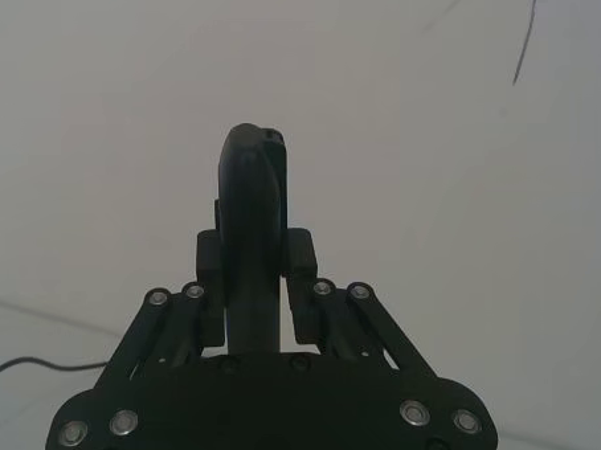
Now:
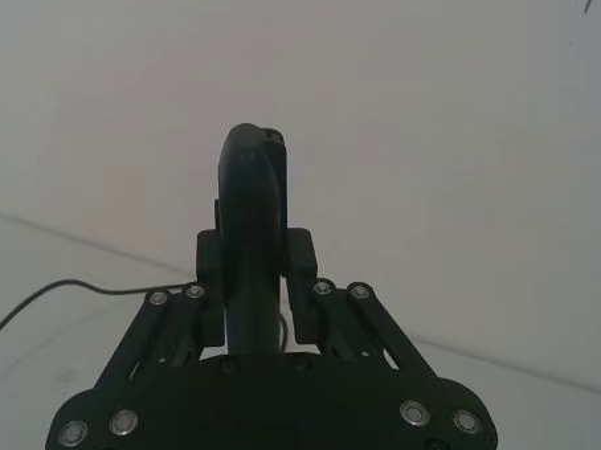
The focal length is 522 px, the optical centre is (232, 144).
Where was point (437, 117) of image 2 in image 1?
[389, 181]
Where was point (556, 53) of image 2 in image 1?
[493, 120]
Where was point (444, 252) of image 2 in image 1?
[403, 312]
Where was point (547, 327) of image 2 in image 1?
[506, 384]
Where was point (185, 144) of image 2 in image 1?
[147, 212]
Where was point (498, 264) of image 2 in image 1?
[455, 322]
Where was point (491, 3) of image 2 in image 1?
[432, 75]
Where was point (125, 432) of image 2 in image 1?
on the gripper
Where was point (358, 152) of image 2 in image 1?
[316, 216]
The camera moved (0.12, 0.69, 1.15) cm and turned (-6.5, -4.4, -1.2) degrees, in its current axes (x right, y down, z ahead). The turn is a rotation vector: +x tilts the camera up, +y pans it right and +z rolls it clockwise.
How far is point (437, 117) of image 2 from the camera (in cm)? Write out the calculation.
Match in image 1: (389, 181)
Lens distortion: small
Without the rotation = (389, 181) rotated by (6.5, 4.4, 1.2) degrees = (433, 126)
Disparity in y = 126 − 117 = 9 px, too small to triangulate
Depth ≈ 44.3 cm
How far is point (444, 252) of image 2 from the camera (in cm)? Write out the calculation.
Match in image 1: (403, 312)
Lens distortion: small
Without the rotation = (403, 312) rotated by (6.5, 4.4, 1.2) degrees = (440, 256)
Disparity in x = 440 − 444 = -4 px, too small to triangulate
Depth ≈ 47.2 cm
